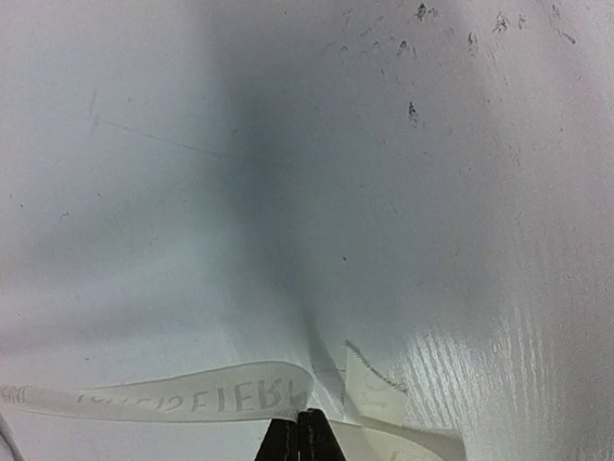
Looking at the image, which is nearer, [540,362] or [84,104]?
[540,362]

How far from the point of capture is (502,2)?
0.093 m

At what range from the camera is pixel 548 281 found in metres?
0.106

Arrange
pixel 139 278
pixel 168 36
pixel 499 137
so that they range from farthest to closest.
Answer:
pixel 139 278 > pixel 168 36 > pixel 499 137

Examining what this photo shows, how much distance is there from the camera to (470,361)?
0.387 ft

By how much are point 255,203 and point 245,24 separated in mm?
63

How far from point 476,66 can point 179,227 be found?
0.118 m

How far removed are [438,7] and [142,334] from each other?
17.3cm

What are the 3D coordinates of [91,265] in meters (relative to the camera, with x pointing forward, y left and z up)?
(0.153, 0.100, -0.016)

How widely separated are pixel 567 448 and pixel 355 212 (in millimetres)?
137

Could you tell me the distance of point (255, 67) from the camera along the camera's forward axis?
11.7 cm

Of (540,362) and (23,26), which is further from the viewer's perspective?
(23,26)

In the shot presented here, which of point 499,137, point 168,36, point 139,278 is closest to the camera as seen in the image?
point 499,137

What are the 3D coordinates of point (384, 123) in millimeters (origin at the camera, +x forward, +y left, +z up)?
(111, -24, 33)

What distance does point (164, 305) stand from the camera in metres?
0.146

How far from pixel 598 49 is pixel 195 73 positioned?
0.140 meters

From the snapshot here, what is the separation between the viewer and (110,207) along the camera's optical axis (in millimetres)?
144

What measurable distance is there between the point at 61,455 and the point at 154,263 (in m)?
0.215

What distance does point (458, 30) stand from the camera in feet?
0.325

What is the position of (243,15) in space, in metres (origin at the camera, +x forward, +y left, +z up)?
(0.115, 0.022, 0.075)

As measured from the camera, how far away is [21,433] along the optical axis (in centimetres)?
22.3

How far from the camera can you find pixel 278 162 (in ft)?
0.400
